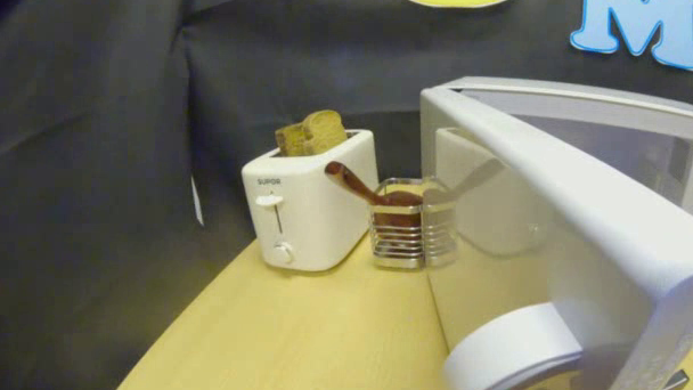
Question: Which one is more in the foreground, the spot at (627, 65) or the spot at (681, 112)?
Answer: Going with the spot at (681, 112).

Question: Distance of the spot at (429, 351) from the lens?
Answer: Looks like 13.4 inches.

Question: The spot at (270, 295) further away than the spot at (155, 161)?
Answer: nope

